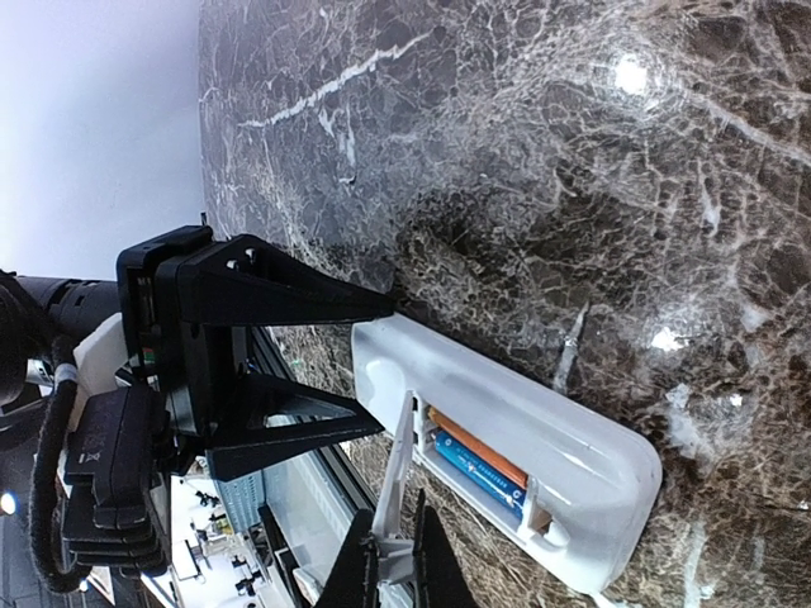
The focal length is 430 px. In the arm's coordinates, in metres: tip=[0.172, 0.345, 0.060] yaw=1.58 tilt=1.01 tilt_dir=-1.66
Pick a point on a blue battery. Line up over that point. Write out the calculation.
Blue battery: at (454, 452)
Where the gripper would land: (499, 470)
Error right in the picture ≈ -0.019 m
Error up in the picture ≈ -0.007 m (as if seen from straight overhead; perspective puts the point's pixel above the landing spot)
Picture right, in the arm's axes = (cos(yaw), sin(yaw)) = (cos(1.58), sin(1.58)) = (-0.009, 1.000)
Picture up, in the arm's axes = (-sin(yaw), cos(yaw)) = (-1.000, -0.009)
Move = error right × picture right + error up × picture up = -0.019 × (-0.009, 1.000) + (-0.007) × (-1.000, -0.009) = (0.007, -0.019) m
New position = tip + move = (0.172, 0.345) + (0.007, -0.019) = (0.179, 0.326) m
Distance to move = √(0.007² + (-0.019)²) = 0.02025 m
Already lined up (within 0.02 m)? 0.02025 ≥ 0.02, so no
